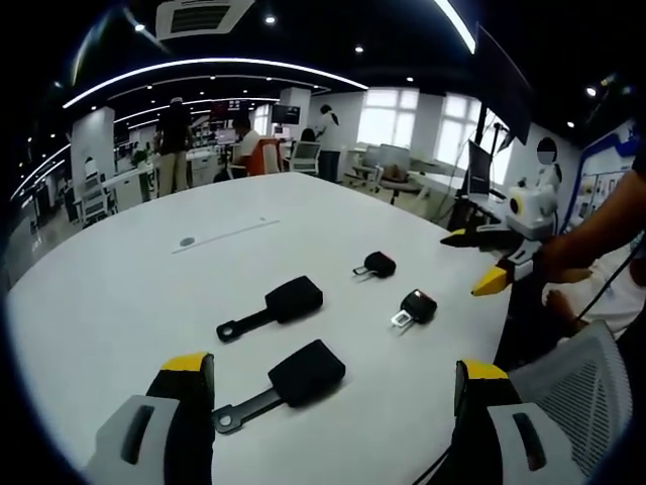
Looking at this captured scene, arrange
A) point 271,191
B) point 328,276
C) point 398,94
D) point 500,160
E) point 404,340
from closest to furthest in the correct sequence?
point 404,340 → point 328,276 → point 271,191 → point 500,160 → point 398,94

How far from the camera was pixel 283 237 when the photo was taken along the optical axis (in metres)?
0.50

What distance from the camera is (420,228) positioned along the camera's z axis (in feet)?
2.22

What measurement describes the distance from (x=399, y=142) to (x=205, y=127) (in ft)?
14.82

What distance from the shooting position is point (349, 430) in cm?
17.5

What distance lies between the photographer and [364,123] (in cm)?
474.2

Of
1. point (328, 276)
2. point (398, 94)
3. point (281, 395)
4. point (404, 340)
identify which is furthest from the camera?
point (398, 94)

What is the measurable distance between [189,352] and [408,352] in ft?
0.98

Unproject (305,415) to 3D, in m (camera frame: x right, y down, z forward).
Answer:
(-0.030, 0.164, 0.185)

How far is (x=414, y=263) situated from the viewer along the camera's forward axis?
0.48m

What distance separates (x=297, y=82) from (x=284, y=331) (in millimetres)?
6473

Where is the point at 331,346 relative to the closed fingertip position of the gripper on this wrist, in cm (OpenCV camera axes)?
(-0.6, 5.4, 15.4)

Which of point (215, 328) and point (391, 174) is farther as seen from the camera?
point (391, 174)

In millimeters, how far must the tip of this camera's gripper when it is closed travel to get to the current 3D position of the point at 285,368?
116

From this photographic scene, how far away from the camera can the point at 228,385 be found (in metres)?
0.20

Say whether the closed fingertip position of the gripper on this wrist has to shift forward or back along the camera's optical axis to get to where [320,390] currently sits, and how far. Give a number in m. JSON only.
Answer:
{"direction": "forward", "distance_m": 0.085}

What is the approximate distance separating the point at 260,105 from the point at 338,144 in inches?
112.96

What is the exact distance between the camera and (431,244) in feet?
1.92

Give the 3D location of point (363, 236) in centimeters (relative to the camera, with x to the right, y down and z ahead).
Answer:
(7.9, -6.4, 55.9)

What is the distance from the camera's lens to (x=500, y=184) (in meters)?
3.19

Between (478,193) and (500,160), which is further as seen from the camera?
(500,160)

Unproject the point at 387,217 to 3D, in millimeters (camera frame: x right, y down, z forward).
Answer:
(183, -150, 712)

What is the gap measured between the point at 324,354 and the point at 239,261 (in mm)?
268

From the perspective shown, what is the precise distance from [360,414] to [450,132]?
16.935 ft

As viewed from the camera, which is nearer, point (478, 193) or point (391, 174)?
point (478, 193)

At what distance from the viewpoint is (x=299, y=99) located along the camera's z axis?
4864 mm

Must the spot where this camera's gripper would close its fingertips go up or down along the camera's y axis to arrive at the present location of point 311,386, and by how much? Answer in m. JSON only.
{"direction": "down", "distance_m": 0.070}
